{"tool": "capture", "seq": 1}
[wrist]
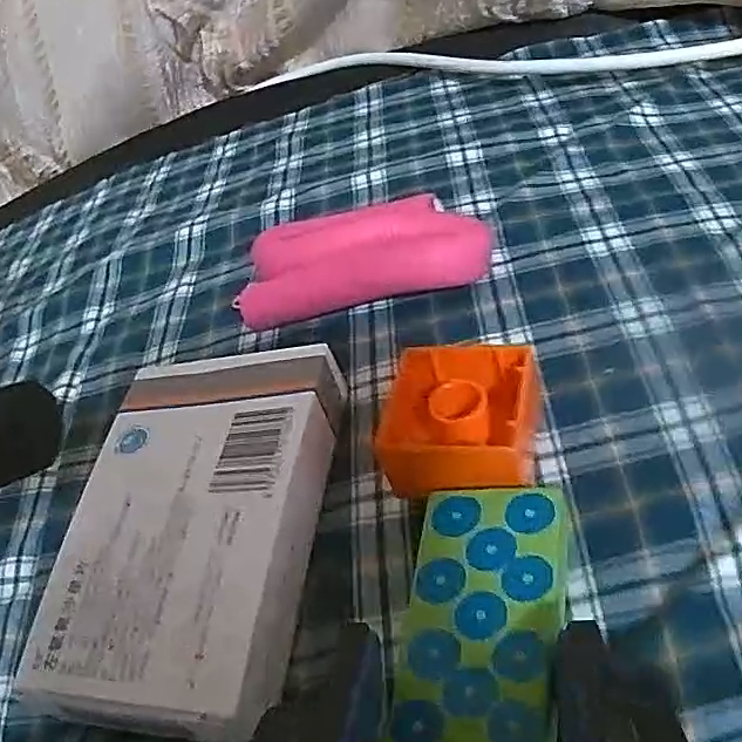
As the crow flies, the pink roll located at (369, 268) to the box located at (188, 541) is 0.099 metres.
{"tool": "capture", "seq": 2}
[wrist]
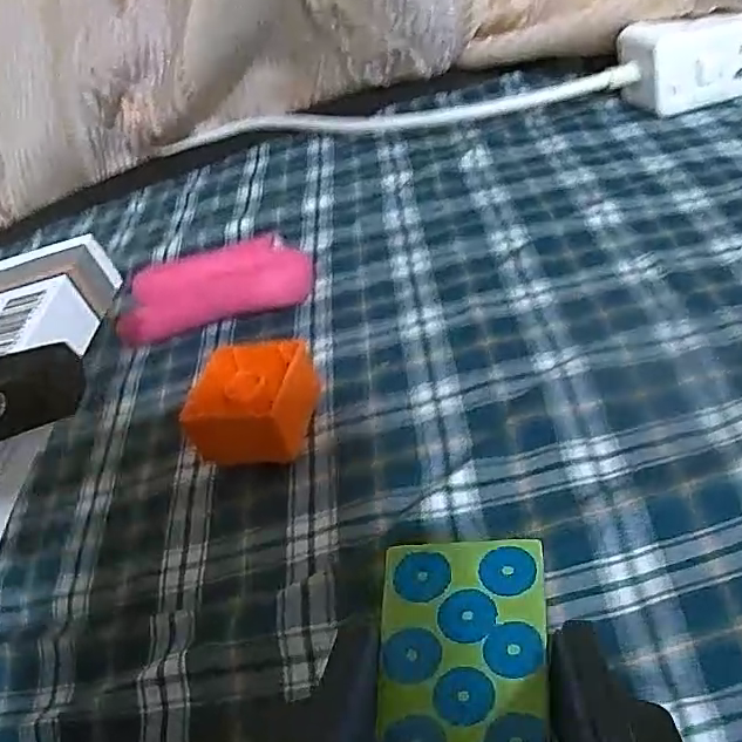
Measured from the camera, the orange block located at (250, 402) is 0.196 metres away.
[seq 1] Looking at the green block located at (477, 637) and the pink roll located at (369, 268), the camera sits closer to the green block.
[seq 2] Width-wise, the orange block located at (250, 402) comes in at 0.040 metres.
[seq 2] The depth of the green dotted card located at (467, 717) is 0.113 metres.
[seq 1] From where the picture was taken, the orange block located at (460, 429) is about 0.151 metres away.
